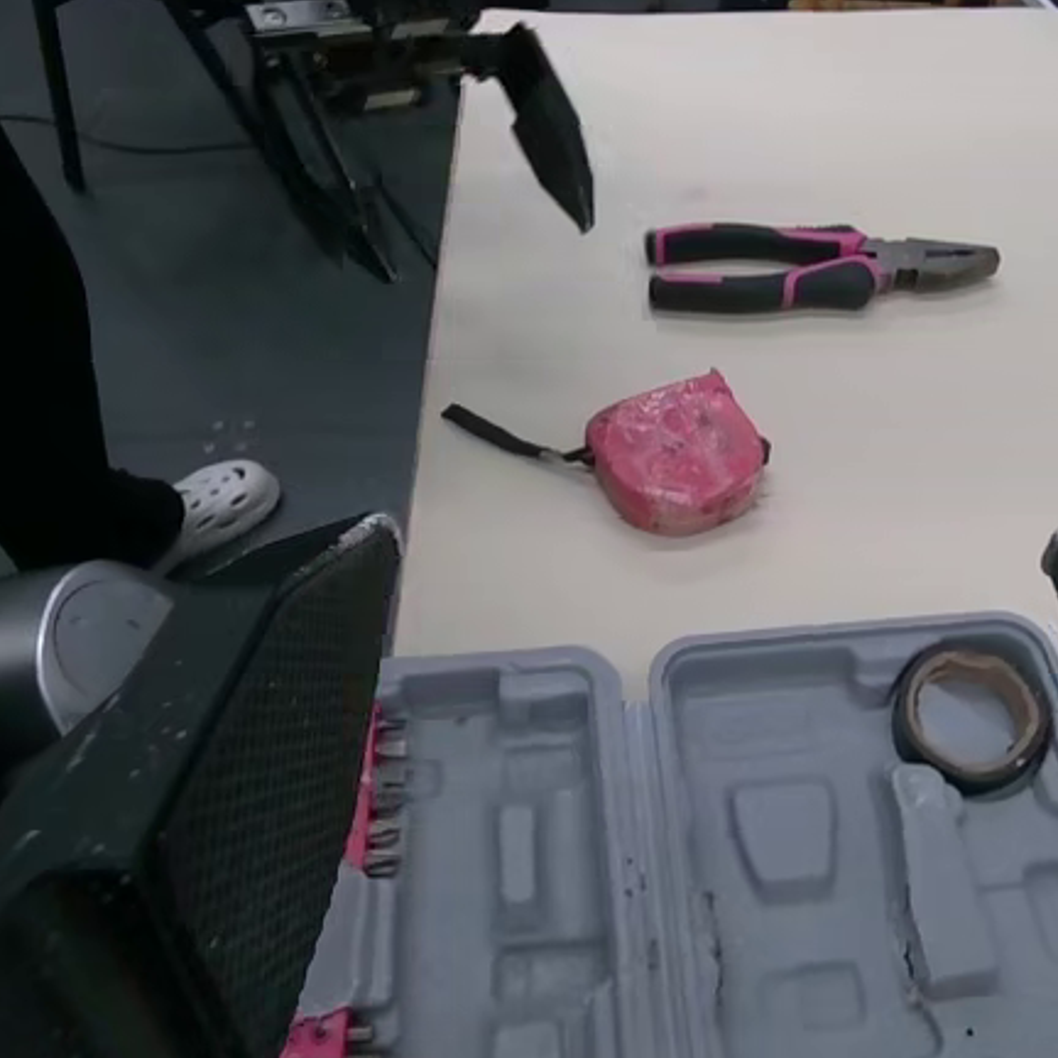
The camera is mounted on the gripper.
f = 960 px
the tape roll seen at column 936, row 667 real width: 1.7in
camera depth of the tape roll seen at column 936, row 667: 11.0in
